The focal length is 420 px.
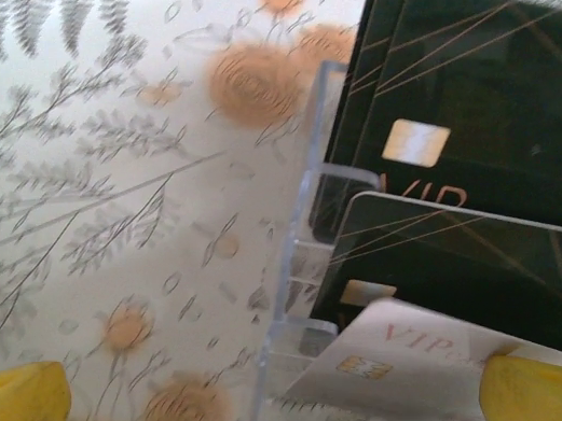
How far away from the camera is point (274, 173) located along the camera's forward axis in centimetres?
18.0

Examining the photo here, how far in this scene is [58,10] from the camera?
7.77 inches

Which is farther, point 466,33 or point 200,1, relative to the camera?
point 200,1

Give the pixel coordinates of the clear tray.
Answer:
(299,235)

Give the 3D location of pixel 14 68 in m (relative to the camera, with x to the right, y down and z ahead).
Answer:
(-0.119, -0.063, 0.184)

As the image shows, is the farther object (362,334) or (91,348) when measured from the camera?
(91,348)

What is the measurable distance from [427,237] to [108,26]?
18.5 cm

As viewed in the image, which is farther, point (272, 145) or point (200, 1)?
point (200, 1)

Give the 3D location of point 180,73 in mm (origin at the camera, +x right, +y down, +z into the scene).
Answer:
(-46, -63, 193)

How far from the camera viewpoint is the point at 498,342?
85 mm

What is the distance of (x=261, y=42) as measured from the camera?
8.03 inches

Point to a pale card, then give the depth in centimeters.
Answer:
(405, 365), 10.0 centimeters

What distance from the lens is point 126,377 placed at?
0.477 feet

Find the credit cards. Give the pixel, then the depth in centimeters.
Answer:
(502,106), 8.6 centimeters

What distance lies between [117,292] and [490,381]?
0.412 feet

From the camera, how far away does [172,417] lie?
5.62 inches

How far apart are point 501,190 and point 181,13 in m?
0.176

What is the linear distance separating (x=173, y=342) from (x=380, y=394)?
7.6 cm

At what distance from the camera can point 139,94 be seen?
0.612 ft

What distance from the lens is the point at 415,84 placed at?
0.292ft
